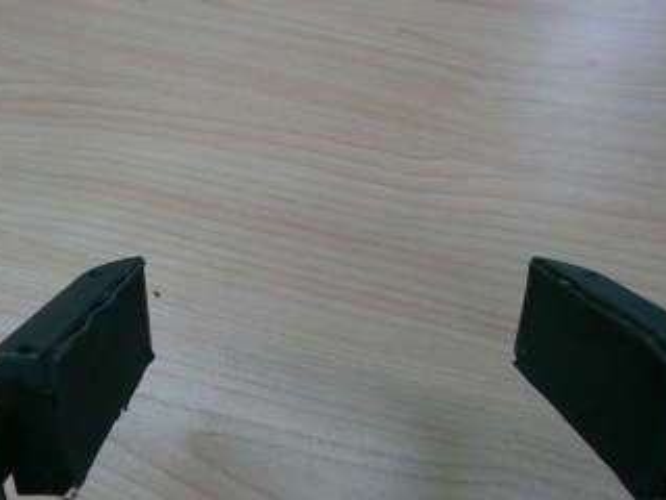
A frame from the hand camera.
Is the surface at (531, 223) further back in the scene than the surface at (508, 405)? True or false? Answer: True
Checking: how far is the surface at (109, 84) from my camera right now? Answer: About 20.5 cm
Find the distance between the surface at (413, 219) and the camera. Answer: About 16.6 cm
